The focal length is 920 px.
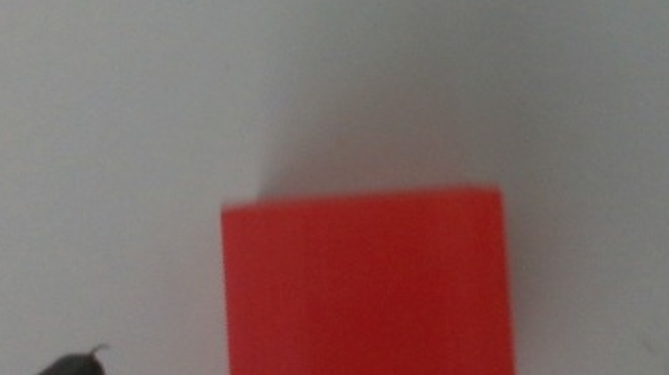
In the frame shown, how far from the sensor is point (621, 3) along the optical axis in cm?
21.7

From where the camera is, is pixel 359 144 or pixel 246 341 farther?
pixel 359 144

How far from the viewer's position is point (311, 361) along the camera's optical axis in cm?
16.4

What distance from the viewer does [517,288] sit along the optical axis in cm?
21.5

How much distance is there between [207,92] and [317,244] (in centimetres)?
6.7

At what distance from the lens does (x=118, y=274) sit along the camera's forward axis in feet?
0.709

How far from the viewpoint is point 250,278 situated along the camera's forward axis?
166 mm

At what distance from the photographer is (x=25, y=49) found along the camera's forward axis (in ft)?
0.712

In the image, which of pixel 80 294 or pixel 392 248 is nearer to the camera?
pixel 392 248

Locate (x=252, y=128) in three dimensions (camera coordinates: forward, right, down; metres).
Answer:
(0.215, -0.019, -0.014)

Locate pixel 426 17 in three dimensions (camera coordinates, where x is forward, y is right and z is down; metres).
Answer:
(0.216, 0.022, -0.040)

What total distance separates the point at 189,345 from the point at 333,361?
0.205 ft

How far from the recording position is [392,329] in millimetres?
163

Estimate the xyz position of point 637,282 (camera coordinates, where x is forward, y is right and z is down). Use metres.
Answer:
(0.215, 0.071, 0.022)

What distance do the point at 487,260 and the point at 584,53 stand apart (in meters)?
0.075

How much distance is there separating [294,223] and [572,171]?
0.082m

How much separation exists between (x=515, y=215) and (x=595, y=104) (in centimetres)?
3.3

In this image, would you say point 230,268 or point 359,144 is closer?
point 230,268

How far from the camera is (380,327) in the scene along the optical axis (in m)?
0.163

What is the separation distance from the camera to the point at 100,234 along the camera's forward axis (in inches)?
8.52

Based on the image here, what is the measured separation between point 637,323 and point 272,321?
97 mm
